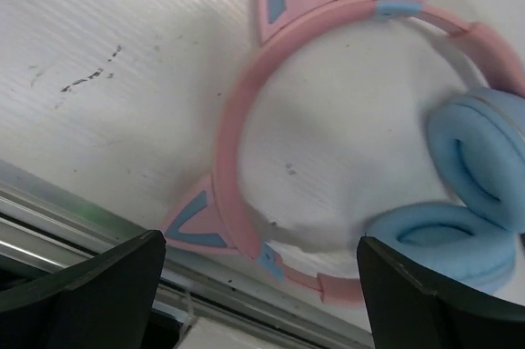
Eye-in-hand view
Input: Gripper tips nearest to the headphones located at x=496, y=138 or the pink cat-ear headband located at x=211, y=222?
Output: the pink cat-ear headband
